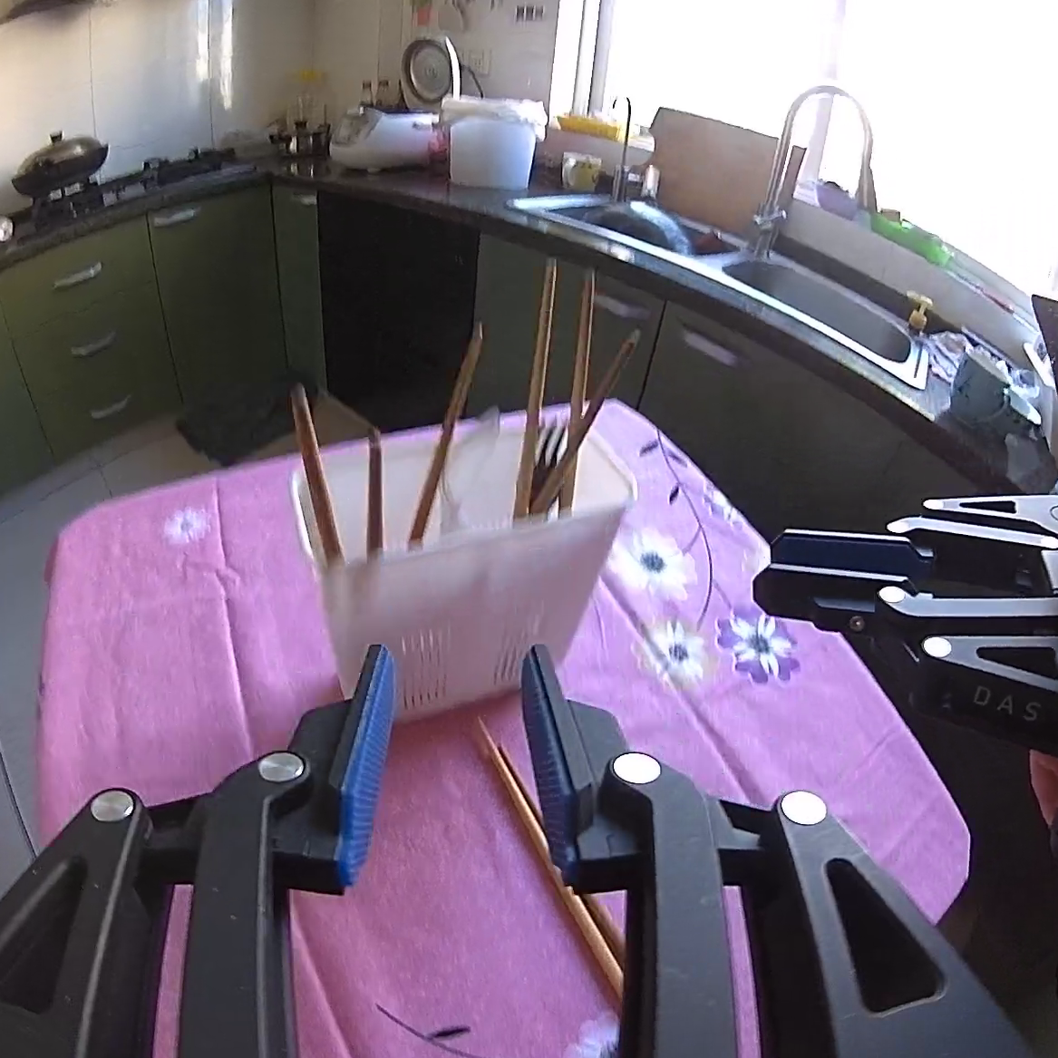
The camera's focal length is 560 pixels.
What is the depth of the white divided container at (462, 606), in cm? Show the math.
Real span ~ 13.0 cm
Opposite edges: (322, 594), (617, 530)
Span in pixels = sqrt((617 - 322)**2 + (594 - 530)**2) = 302 px
Distance from the camera = focal length * real span / span in pixels = 560 * 13.0 / 302 = 24.1 cm
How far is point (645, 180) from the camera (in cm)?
102.7
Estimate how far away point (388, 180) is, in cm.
114.0
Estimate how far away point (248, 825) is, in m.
0.067
